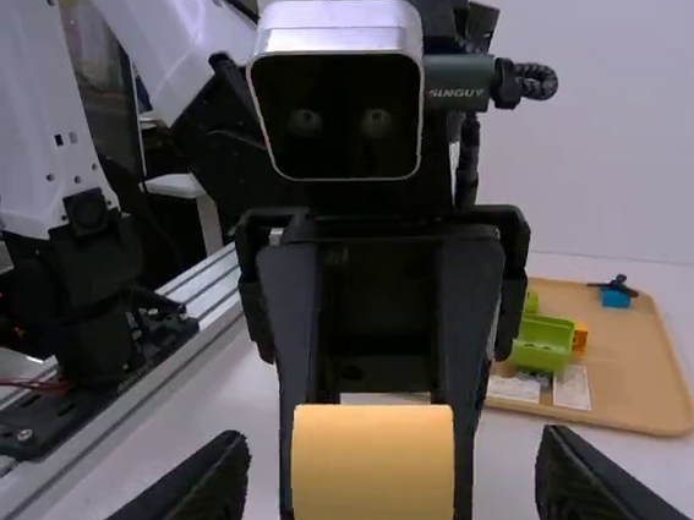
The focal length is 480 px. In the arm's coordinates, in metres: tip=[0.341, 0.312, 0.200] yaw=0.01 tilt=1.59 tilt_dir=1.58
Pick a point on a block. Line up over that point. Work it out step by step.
Block: at (371, 466)
Going straight down, the gripper lands at: (396, 454)
Offset right in the image ≈ -0.005 m
Offset up in the image ≈ -0.004 m
Image right, in the arm's axes = (cos(yaw), sin(yaw)) = (cos(0.01), sin(0.01)) = (1.000, 0.010)
Image up, in the arm's axes = (-sin(yaw), cos(yaw)) = (-0.010, 1.000)
Move = offset right × image right + offset up × image up = -0.005 × (1.000, 0.010) + (-0.004) × (-0.010, 1.000) = (-0.005, -0.004) m
New position = tip + move = (0.341, 0.312) + (-0.005, -0.004) = (0.336, 0.308) m
Distance to move = √((-0.005)² + (-0.004)²) = 0.006 m
Already lined up (within 0.02 m)? 0.006 < 0.02, so yes
